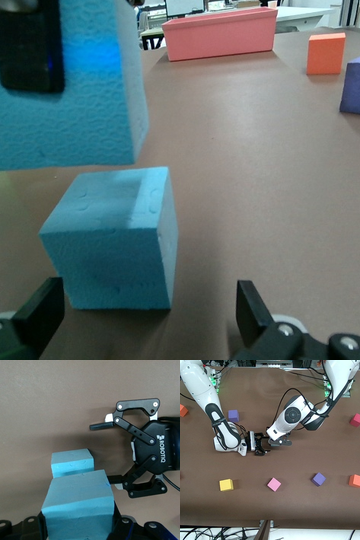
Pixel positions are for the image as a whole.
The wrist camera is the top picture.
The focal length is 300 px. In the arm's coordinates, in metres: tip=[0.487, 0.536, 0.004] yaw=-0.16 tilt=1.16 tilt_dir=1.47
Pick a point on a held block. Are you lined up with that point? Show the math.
Held block: pixel (80, 109)
Where the gripper would land if lowered straight down: (153, 285)
Gap right in the image ~ -0.011 m
Gap up in the image ~ 0.000 m
Image right, in the arm's axes = (cos(yaw), sin(yaw)) = (cos(-0.16), sin(-0.16)) = (0.987, -0.159)
Image up, in the arm's axes = (-sin(yaw), cos(yaw)) = (0.159, 0.987)
Move = gap right * image right + gap up * image up = -0.011 * (0.987, -0.159) + 0.000 * (0.159, 0.987) = (-0.011, 0.002) m
Goal = tip + move = (0.487, 0.536) + (-0.011, 0.002) = (0.476, 0.538) m
Length of the move = sqrt((-0.011)**2 + 0.002**2) = 0.011 m
Lined up (within 0.02 m)? 0.011 < 0.02, so yes
